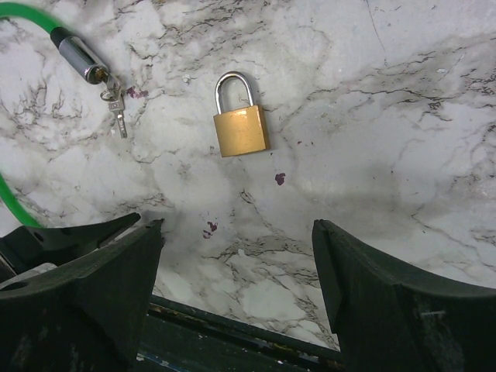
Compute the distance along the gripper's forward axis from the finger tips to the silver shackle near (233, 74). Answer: Approx. 11.2 centimeters
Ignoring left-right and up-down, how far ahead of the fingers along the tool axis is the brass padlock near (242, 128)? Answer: Approx. 8.5 centimeters
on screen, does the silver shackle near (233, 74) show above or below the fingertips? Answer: Above
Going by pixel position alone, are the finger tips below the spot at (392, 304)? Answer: No
